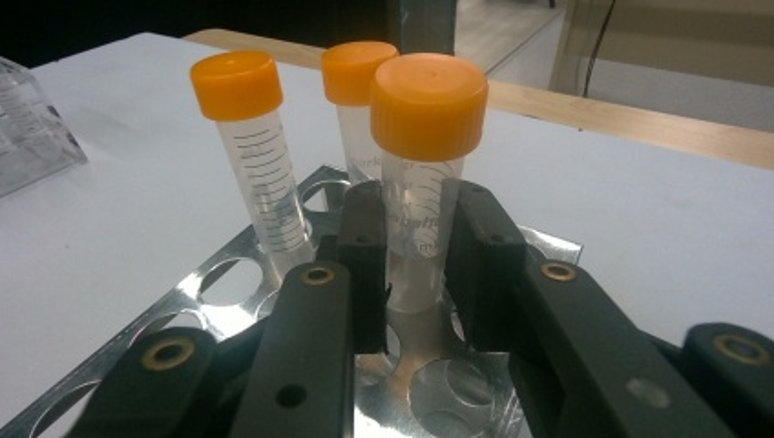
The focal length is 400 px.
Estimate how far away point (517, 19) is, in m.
2.86
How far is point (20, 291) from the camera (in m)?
0.22
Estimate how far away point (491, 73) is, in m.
2.14
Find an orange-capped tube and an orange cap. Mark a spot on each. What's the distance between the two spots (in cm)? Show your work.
Orange-capped tube: pixel (431, 88), depth ~ 5.9 cm
Orange cap: pixel (234, 77), depth ~ 9.3 cm
Difference in the image plane ~ 4.5 cm
Depth difference = 9.3 - 5.9 = 3.4 cm
Straight-line distance = sqrt(difference in the image plane**2 + depth difference**2) = sqrt(4.5**2 + 3.4**2) = 5.6 cm
